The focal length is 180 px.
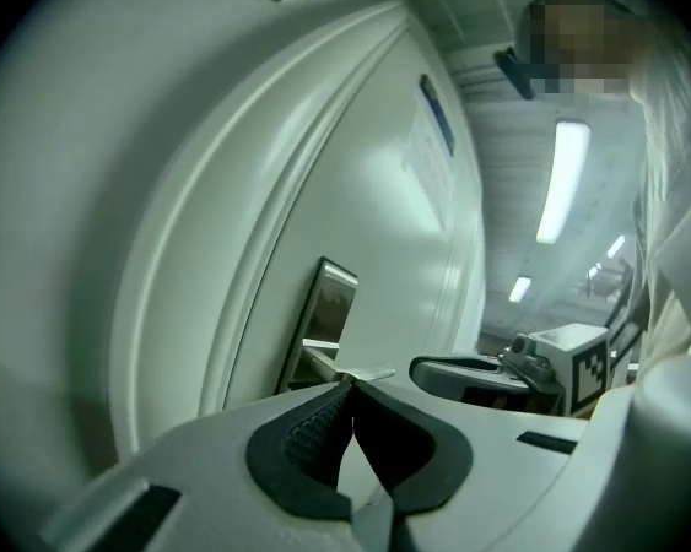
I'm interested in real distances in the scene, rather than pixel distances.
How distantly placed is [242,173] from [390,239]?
0.255m

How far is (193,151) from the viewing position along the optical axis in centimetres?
9.0

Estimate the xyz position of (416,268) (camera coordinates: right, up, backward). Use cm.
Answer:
(16.6, 2.0, -41.9)

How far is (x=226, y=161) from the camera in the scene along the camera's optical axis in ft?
0.366

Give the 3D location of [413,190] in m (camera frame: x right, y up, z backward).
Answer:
(0.142, 0.182, -0.365)

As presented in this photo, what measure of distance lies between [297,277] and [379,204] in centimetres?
18.3

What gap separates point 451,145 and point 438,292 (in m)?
0.552

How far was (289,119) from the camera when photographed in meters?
0.145

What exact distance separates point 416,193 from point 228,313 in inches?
16.22

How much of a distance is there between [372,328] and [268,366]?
0.628 ft

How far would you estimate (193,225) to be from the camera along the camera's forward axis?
0.339ft

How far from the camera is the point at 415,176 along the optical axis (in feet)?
1.215

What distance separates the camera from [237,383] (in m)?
0.157

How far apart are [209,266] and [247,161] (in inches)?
3.44

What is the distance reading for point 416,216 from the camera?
1.282ft

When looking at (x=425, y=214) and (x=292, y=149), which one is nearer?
(x=292, y=149)

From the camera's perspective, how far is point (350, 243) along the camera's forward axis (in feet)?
0.823

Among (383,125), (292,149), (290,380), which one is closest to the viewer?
(292,149)

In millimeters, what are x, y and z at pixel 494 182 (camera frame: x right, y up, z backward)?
(1357, 886, -1351)

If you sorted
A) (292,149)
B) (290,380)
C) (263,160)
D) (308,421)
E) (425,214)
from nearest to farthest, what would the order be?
(308,421) < (263,160) < (292,149) < (290,380) < (425,214)

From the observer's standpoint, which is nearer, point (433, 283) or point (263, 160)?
point (263, 160)

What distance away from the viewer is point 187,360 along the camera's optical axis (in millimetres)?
111

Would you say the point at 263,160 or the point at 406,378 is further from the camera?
the point at 406,378
